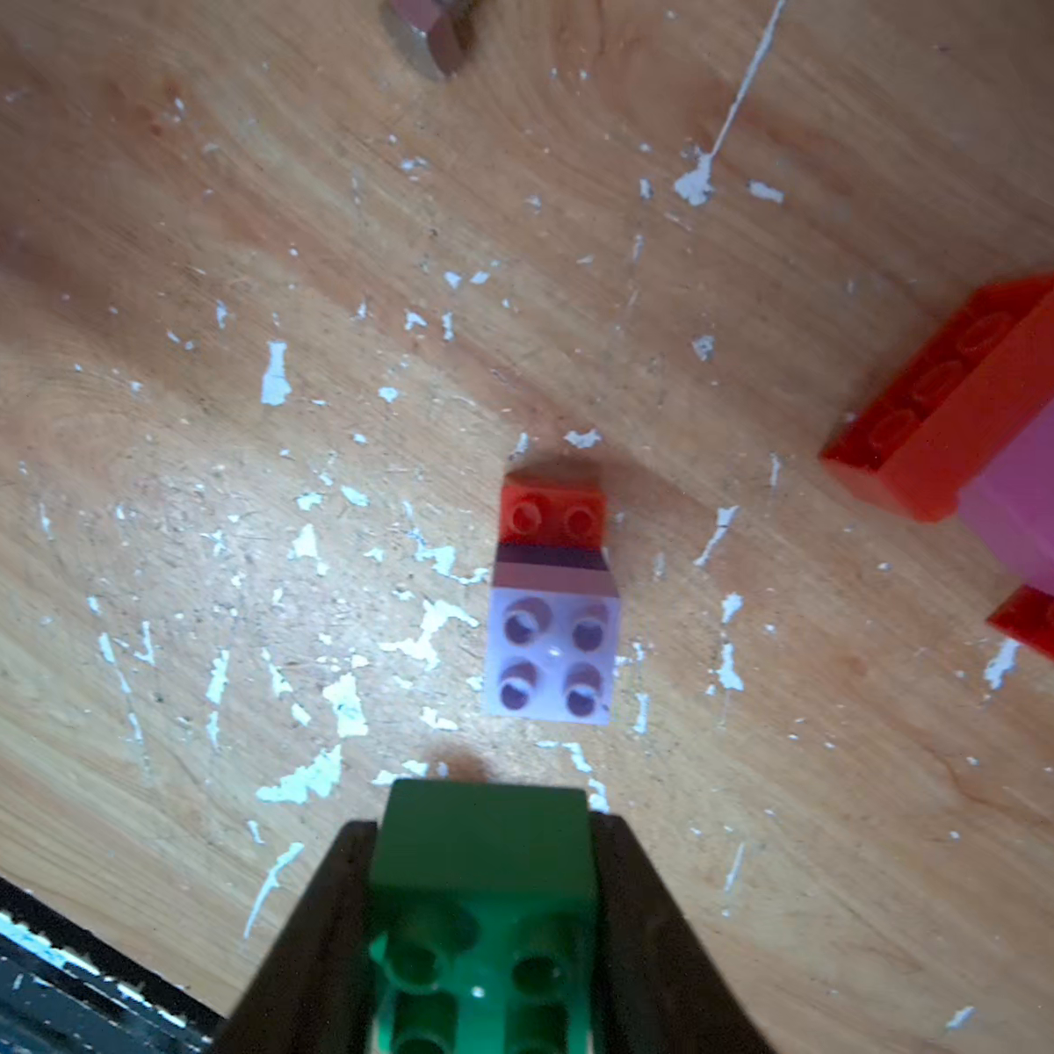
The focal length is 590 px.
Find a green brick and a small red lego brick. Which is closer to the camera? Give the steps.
Green brick: at (480, 884), depth ≈ 7.0 cm
Small red lego brick: at (1031, 335), depth ≈ 14.7 cm
Comparison: 7.0 < 14.7
Closer: green brick
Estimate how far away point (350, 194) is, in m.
0.18
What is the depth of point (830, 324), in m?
0.18
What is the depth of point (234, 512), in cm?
20.4
